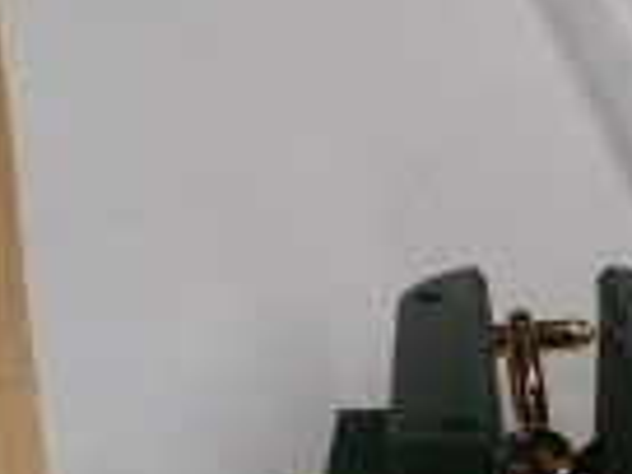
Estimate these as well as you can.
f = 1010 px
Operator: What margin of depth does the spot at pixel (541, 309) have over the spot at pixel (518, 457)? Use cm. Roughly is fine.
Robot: approximately 4 cm
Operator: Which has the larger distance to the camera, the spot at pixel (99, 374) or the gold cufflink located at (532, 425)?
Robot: the spot at pixel (99, 374)
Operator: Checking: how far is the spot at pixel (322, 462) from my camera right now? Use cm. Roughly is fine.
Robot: approximately 12 cm
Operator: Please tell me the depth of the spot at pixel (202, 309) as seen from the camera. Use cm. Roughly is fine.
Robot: approximately 14 cm
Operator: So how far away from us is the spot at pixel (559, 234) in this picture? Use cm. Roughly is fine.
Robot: approximately 14 cm
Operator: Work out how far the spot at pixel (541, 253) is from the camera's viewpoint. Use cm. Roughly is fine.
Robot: approximately 14 cm
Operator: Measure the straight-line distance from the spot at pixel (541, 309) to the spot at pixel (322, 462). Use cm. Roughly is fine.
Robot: approximately 3 cm
